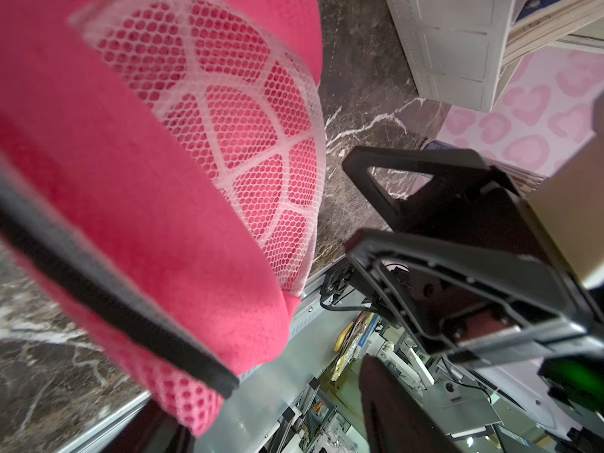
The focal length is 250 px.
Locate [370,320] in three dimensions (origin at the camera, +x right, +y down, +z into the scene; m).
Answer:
(0.241, 0.314, 0.930)

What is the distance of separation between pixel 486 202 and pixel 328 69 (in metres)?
0.141

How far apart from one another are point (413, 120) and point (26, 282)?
0.464 meters

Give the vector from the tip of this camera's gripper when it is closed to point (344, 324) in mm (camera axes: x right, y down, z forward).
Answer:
(128, 220, 666)

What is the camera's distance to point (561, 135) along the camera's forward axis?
547 mm

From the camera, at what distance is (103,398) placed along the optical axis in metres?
0.176

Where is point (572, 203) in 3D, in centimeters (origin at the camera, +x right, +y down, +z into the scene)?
(11.6, -0.9, 11.9)

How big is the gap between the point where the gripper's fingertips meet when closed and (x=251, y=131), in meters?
0.102

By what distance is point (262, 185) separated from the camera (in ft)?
0.435

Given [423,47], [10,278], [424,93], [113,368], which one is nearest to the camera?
[10,278]

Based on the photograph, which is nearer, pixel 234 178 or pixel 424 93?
pixel 234 178

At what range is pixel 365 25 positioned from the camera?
212 millimetres

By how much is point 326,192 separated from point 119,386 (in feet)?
0.829

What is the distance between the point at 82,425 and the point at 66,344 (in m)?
0.084

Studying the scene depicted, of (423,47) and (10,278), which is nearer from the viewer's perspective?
(10,278)

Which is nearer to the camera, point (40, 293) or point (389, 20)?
point (40, 293)

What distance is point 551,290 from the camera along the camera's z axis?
0.099 m

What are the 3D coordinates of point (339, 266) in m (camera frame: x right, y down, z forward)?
(0.062, 0.065, 0.445)

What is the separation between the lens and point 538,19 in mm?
203

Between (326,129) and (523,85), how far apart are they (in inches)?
22.47

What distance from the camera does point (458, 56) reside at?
250 millimetres

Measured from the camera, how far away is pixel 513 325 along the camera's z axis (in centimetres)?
10.7

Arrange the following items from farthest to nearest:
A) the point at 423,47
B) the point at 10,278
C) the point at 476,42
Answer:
the point at 423,47, the point at 476,42, the point at 10,278

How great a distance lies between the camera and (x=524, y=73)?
1.819 feet

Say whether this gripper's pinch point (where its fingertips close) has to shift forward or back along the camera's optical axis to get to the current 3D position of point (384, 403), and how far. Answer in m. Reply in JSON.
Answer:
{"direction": "back", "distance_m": 0.019}

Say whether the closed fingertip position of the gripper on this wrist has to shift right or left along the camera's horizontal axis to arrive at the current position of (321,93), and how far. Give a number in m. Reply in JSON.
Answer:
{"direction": "right", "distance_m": 0.022}

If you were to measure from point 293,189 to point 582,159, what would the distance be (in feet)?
0.415
